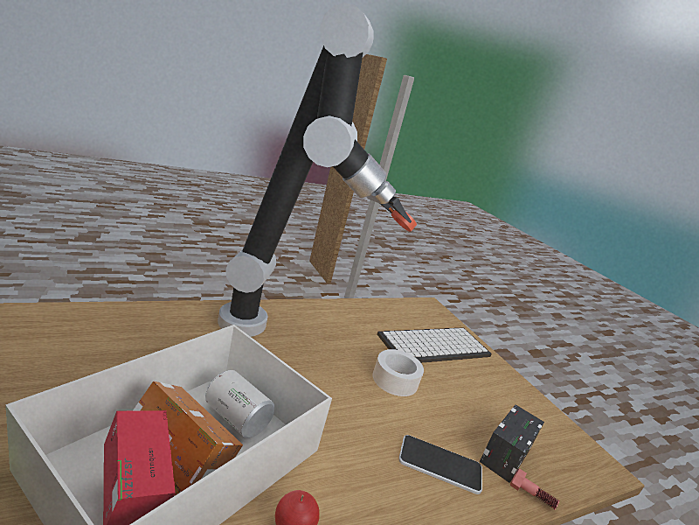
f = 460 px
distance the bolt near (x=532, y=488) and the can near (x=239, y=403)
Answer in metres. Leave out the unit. 0.550
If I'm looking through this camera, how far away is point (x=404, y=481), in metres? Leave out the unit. 0.802
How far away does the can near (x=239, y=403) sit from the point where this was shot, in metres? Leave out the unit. 0.782
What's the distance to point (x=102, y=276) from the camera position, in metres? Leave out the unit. 2.528
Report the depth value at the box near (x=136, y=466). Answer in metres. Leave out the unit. 0.562
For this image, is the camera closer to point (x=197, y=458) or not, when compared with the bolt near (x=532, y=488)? Yes
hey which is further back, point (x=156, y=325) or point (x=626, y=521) point (x=626, y=521)
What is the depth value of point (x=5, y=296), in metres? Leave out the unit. 2.165
